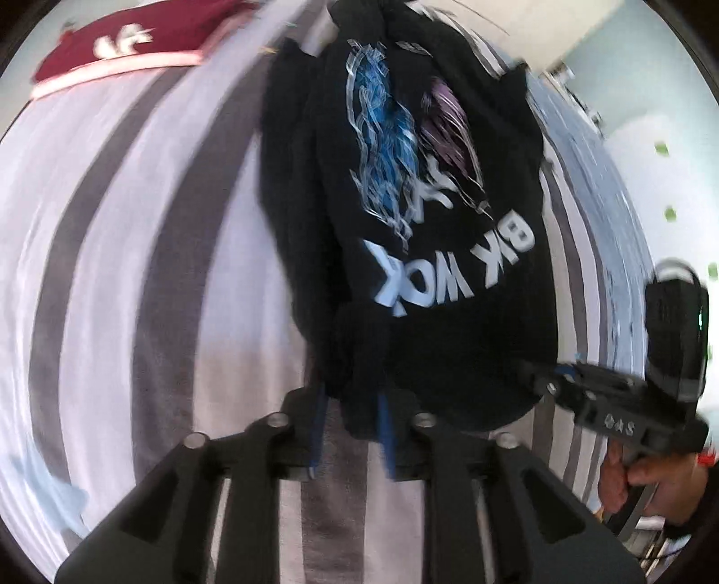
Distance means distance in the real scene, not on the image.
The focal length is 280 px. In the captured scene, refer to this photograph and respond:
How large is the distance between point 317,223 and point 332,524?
0.628 feet

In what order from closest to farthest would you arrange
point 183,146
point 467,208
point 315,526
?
1. point 315,526
2. point 183,146
3. point 467,208

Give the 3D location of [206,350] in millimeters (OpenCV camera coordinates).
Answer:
(-82, 32, 138)

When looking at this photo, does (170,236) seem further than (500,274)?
No

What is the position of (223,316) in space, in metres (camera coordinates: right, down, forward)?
(-0.073, 0.013, 0.146)

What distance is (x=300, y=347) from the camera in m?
0.15

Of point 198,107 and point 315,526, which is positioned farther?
point 198,107

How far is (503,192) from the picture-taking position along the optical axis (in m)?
0.21

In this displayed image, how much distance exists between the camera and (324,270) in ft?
0.52

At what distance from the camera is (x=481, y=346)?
0.18 m

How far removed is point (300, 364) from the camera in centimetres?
15.2

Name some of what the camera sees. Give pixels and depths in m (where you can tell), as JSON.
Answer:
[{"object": "bed", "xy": [134, 270], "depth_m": 0.134}, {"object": "dark red cloth", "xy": [126, 45]}, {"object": "black shirt", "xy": [405, 201], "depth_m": 0.190}]

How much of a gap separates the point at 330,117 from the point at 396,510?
27.7cm

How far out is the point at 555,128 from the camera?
0.46m

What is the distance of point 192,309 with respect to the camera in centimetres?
14.1

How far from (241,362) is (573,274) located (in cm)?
38.1

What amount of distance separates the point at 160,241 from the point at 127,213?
4.1 centimetres

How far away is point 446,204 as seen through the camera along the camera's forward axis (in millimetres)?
205
